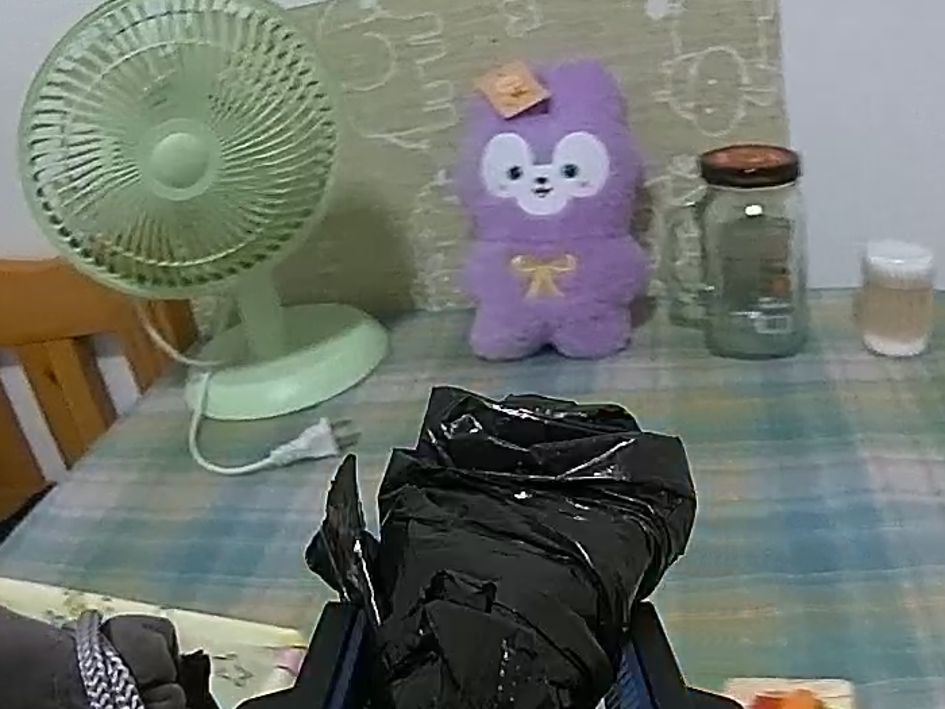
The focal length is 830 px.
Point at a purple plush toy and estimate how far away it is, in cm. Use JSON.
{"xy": [556, 265], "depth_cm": 57.7}
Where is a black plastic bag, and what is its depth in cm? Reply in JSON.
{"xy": [533, 521], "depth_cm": 10.9}
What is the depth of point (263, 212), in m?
0.52
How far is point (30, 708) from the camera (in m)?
0.10
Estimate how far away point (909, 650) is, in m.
0.33
